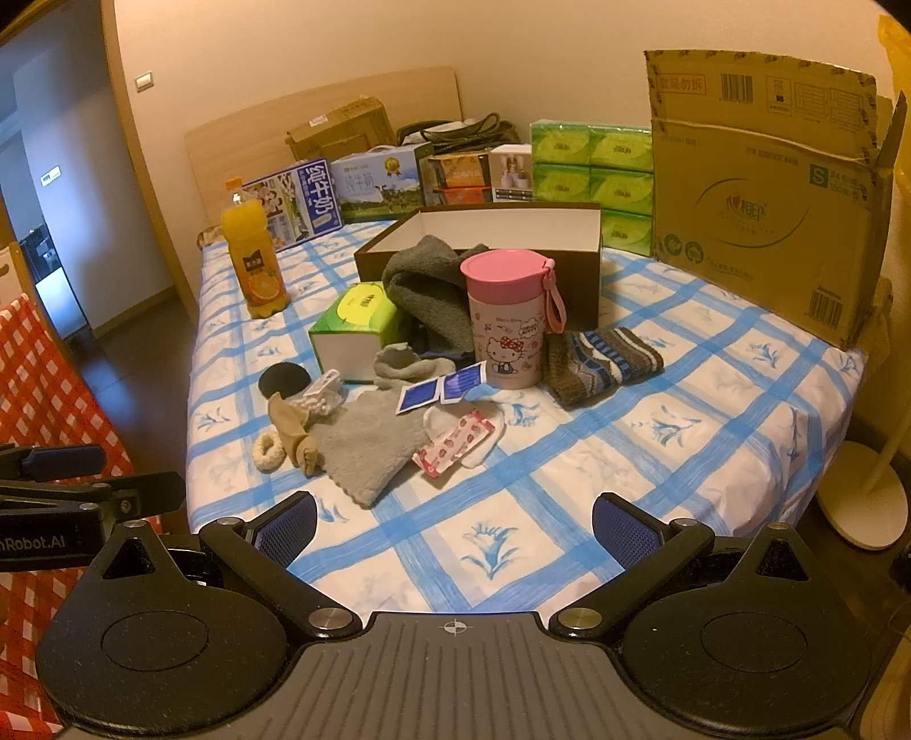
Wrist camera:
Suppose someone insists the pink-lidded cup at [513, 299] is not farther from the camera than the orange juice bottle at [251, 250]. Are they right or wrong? right
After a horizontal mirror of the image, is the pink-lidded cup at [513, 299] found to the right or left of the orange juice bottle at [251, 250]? left
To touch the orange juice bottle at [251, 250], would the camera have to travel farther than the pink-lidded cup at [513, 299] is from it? yes
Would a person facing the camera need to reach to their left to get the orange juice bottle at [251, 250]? no
